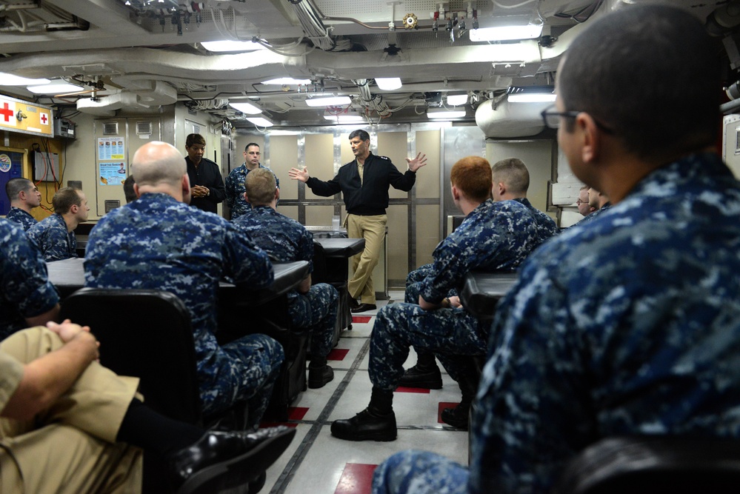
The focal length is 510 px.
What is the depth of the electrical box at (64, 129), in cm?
704.7
